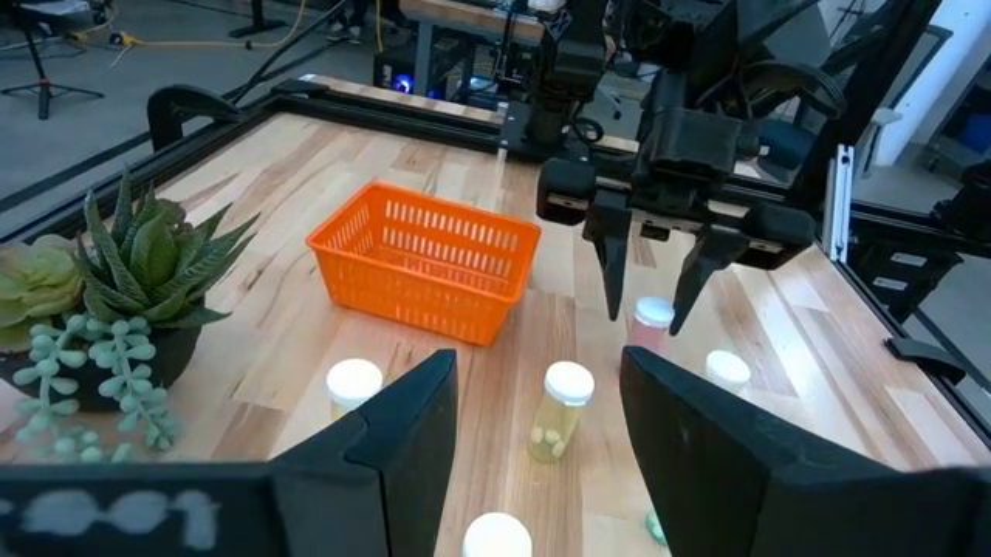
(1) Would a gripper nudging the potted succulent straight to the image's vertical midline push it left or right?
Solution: Right
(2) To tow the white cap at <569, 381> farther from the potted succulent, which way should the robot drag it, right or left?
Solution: Right
